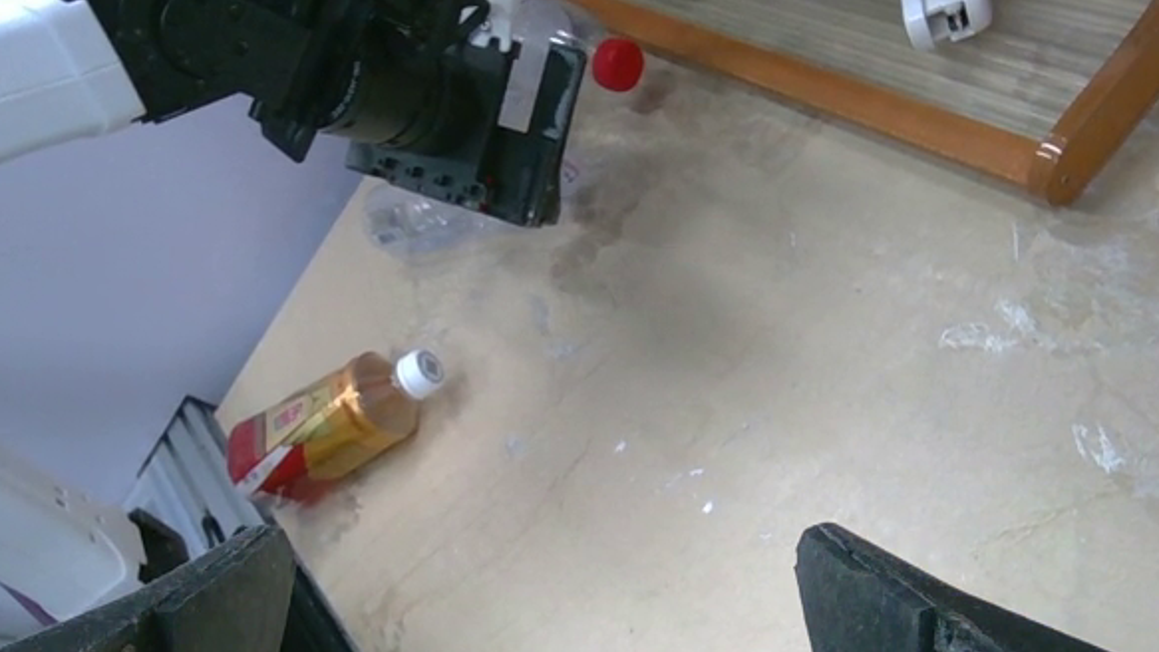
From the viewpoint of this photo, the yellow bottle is 585mm away.
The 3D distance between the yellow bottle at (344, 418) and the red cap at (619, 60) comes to 295mm.
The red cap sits 548mm from the camera.
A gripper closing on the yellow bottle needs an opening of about 67mm.
